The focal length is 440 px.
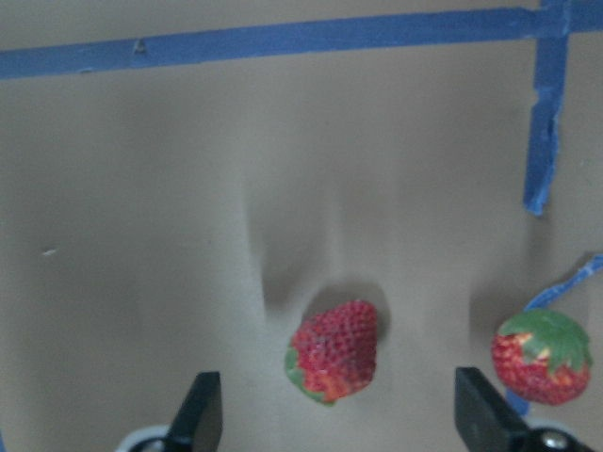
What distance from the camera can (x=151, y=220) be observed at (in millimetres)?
169

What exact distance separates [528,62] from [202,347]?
15.9 cm

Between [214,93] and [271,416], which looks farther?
[271,416]

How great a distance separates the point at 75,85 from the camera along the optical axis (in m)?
0.159

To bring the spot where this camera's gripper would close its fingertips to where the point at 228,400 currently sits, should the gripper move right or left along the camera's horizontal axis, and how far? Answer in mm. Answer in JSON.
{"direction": "left", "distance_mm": 44}

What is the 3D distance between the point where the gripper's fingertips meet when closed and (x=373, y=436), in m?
0.041

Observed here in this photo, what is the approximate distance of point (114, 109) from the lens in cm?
15.9

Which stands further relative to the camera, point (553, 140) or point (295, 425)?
point (295, 425)

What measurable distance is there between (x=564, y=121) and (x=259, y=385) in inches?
5.93

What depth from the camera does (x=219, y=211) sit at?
0.541 ft

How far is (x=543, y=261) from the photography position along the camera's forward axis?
15.8 cm

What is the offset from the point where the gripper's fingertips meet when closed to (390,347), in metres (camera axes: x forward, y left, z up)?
(0.012, -0.022, 0.010)

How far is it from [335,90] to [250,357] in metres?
0.109

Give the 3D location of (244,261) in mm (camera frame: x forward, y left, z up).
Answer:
(169, 22, -13)

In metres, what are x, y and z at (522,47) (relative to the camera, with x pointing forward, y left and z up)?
(0.141, -0.071, 0.058)

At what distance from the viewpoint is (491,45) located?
0.465 feet

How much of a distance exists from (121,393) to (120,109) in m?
0.120

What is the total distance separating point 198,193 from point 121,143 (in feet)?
0.111

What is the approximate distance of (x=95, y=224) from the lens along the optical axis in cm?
17.1

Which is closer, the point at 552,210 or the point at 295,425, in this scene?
the point at 552,210

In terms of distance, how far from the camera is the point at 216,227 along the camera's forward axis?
0.546ft

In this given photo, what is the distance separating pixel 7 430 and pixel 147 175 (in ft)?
0.471

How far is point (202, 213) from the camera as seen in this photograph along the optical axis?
16.6 cm

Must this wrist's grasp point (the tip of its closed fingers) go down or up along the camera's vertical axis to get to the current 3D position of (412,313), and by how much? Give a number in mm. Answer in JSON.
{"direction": "up", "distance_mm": 25}

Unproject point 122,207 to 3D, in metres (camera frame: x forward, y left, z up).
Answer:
(0.168, 0.069, 0.008)
